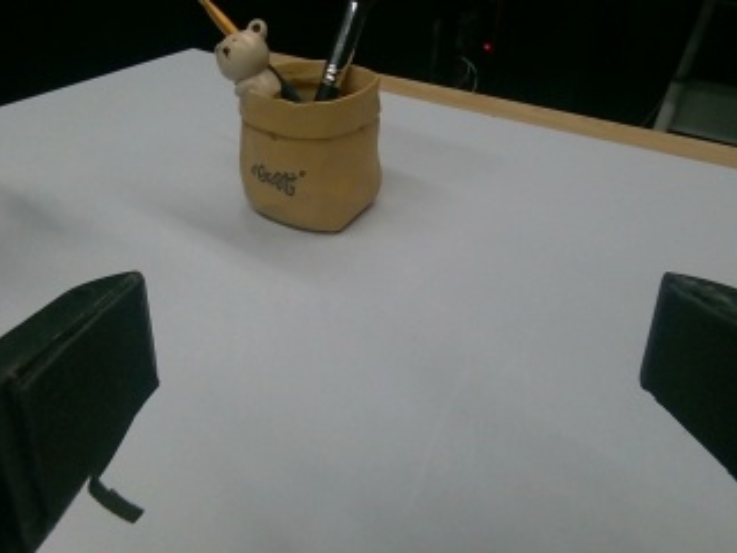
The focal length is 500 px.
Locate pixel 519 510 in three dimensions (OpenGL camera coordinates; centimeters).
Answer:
(4.9, -7.6, -16.2)

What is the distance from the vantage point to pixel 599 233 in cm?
28.5

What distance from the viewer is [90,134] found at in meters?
0.410

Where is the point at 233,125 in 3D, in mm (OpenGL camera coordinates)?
(-114, 128, -421)

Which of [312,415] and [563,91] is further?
[563,91]

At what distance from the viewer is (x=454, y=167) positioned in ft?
1.161

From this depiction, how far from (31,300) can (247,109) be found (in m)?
0.147

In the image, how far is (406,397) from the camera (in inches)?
7.81

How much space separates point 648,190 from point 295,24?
134.9cm

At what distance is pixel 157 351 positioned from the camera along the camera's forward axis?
0.220 m

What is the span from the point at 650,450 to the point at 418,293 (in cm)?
11.5

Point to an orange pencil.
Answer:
[215,14]

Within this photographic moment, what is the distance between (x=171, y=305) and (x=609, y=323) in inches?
8.13

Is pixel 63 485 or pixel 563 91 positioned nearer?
pixel 63 485

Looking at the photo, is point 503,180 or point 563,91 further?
point 563,91

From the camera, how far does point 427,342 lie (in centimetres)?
22.2

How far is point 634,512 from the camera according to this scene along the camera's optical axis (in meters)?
0.161

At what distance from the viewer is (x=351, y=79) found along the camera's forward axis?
0.943 ft
